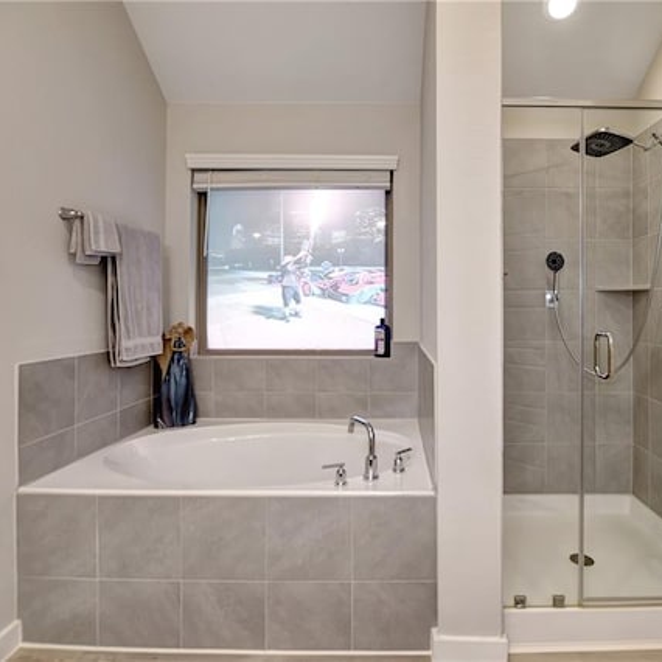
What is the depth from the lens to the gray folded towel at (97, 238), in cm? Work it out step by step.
Edges: (90, 210), (90, 265)
Real span across the line of sight ~ 22.7 cm
Apparent span = 265 - 210 = 55 px
Focal length ~ 470 px
Distance from the camera = focal length * real span / apparent span = 470 * 22.7 / 55 = 194.0 cm
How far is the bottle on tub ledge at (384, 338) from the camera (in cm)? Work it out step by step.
Edges: (383, 317), (382, 358)
Real span across the line of sight ~ 23.7 cm
Apparent span = sqrt((383 - 382)**2 + (358 - 317)**2) = 41 px
Distance from the camera = focal length * real span / apparent span = 470 * 23.7 / 41 = 271.7 cm
